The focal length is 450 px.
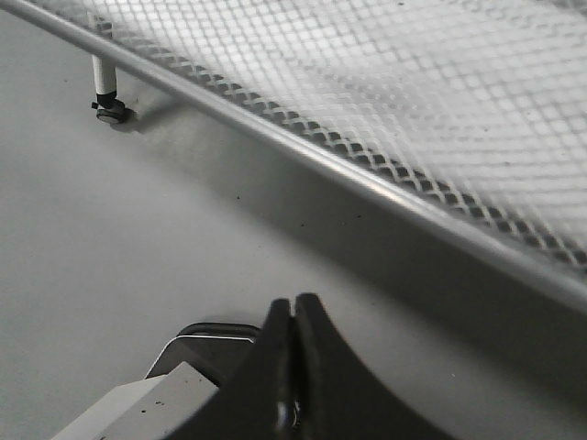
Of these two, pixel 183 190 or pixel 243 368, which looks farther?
pixel 183 190

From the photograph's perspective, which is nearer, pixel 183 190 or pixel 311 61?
pixel 311 61

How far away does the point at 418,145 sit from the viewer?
20.6 centimetres

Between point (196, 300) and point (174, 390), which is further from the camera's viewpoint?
point (196, 300)

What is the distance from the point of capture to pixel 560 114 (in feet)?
0.636

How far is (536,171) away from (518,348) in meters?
0.810

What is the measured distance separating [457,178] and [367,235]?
0.808 meters

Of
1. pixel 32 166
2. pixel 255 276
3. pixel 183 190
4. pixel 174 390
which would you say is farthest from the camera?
pixel 32 166

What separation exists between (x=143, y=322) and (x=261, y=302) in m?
0.298

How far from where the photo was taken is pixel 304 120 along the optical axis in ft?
0.733

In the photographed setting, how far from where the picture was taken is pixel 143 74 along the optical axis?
21.1 centimetres

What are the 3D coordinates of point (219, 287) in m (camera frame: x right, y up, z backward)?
(-0.167, -0.183, -1.063)

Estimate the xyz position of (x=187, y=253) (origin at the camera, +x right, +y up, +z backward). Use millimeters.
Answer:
(-252, -108, -1107)

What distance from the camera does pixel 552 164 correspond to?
191 millimetres

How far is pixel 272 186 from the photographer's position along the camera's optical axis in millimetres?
1090

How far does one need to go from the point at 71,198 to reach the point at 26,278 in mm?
238

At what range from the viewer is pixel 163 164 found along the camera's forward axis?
1.186 metres

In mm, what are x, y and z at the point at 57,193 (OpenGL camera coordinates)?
(-637, 43, -1244)

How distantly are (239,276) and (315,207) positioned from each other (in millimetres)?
239

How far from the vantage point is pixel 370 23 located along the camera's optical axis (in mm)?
224

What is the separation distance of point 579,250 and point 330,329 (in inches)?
5.54

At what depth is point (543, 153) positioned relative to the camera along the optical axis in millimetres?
192

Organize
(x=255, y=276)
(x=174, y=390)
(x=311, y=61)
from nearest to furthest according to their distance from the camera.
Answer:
(x=311, y=61)
(x=174, y=390)
(x=255, y=276)
